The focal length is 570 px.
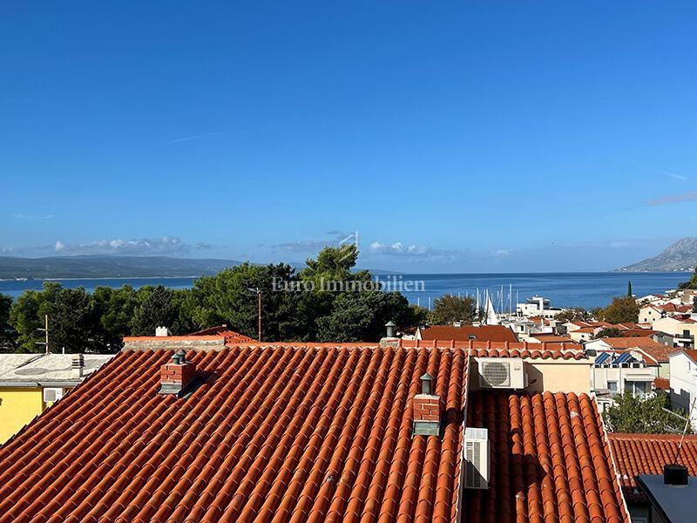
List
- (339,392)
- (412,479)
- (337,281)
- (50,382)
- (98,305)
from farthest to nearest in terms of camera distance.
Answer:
(337,281)
(98,305)
(50,382)
(339,392)
(412,479)

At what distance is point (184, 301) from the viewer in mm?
43531

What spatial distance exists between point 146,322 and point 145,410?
30.7 meters

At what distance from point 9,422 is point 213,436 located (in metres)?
7.19

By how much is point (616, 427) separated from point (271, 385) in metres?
20.6

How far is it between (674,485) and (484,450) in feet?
10.8

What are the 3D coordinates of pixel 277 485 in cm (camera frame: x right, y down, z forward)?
(-69, 218, 550)

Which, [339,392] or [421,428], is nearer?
[421,428]

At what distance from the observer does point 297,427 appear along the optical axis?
6.58 m

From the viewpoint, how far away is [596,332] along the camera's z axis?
59188 mm

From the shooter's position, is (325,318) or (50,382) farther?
(325,318)

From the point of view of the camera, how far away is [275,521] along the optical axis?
5039 millimetres

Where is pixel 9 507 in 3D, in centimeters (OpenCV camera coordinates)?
(-336, 243, 559)

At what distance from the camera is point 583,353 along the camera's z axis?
8594mm

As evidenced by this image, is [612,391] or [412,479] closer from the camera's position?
[412,479]

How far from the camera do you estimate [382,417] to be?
6602mm

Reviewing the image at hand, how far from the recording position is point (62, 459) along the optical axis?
6309 millimetres

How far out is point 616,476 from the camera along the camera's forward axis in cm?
598

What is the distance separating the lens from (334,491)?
214 inches

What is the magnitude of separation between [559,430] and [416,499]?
2.72 m

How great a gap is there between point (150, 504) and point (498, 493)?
11.4ft

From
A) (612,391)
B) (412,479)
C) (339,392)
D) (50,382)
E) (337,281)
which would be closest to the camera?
(412,479)

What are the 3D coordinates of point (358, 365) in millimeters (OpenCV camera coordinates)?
(142, 1478, 8023)
